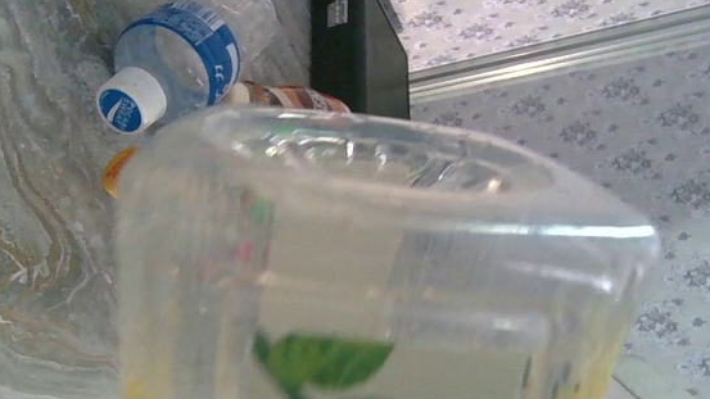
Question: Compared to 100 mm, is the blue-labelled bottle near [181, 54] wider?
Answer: No

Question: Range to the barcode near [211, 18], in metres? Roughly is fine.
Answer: Approximately 0.30 m

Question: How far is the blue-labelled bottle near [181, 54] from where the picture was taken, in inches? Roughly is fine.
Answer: Approximately 11 in

